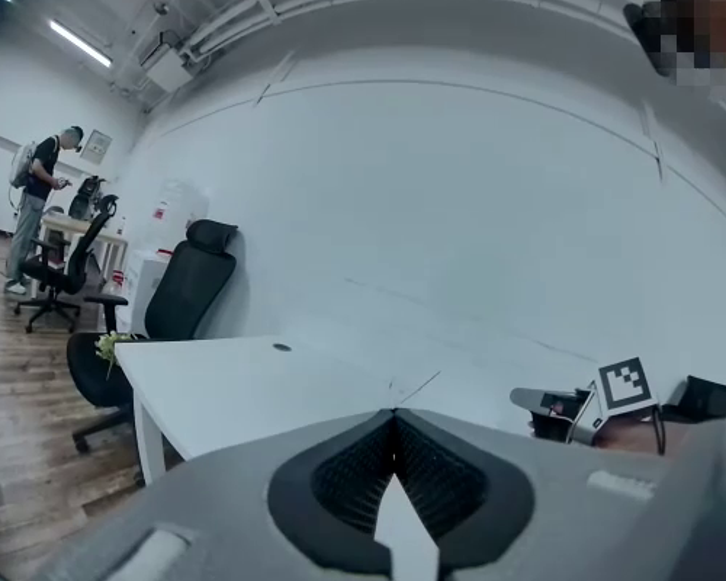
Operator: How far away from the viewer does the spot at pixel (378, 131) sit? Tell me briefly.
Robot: Looking through the camera, the spot at pixel (378, 131) is about 91.7 centimeters away.
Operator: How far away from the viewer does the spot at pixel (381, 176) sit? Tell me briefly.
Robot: Looking through the camera, the spot at pixel (381, 176) is about 87.4 centimeters away.
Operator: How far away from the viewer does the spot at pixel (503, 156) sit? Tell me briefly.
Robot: Looking through the camera, the spot at pixel (503, 156) is about 70.4 centimeters away.
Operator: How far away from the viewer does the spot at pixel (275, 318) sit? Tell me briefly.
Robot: Looking through the camera, the spot at pixel (275, 318) is about 95.9 centimeters away.
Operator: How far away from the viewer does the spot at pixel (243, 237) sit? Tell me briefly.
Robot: Looking through the camera, the spot at pixel (243, 237) is about 110.8 centimeters away.
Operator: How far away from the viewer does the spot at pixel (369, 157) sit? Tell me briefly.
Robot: Looking through the camera, the spot at pixel (369, 157) is about 90.9 centimeters away.
